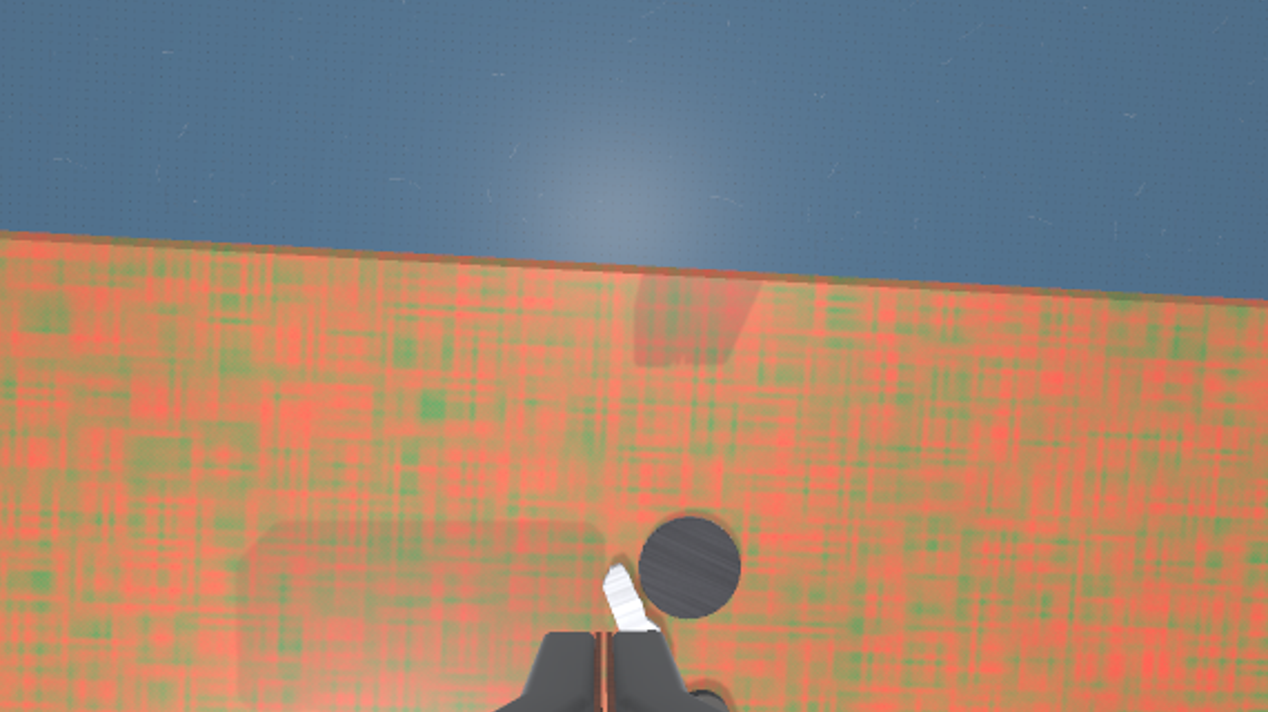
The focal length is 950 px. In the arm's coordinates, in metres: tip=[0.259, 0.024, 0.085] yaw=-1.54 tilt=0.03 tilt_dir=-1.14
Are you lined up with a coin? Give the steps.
Coin: pixel (690, 568)
Going straight down, the gripper lands at: (595, 568)
Offset right in the image ~ 0.021 m
Offset up in the image ~ 0.000 m
Image right, in the arm's axes = (cos(yaw), sin(yaw)) = (cos(-1.54), sin(-1.54)) = (0.031, -1.000)
Image up, in the arm's axes = (-sin(yaw), cos(yaw)) = (1.000, 0.031)
Move = offset right * image right + offset up * image up = 0.021 * (0.031, -1.000) + 0.000 * (1.000, 0.031) = (0.001, -0.021) m
Target = tip + move = (0.259, 0.024) + (0.001, -0.021) = (0.260, 0.003) m
Length of the move = sqrt(0.001**2 + (-0.021)**2) = 0.021 m
Lined up (within 0.02 m)? 0.021 >= 0.02, so no
